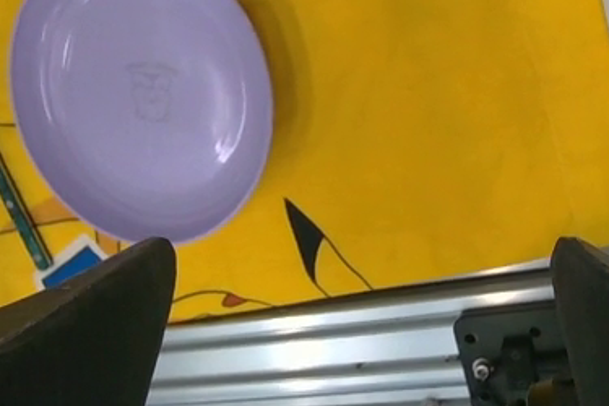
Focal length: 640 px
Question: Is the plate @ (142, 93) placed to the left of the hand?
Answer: yes

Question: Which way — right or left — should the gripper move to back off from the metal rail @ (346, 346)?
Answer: right

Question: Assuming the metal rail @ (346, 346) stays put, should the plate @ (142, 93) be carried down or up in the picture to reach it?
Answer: down

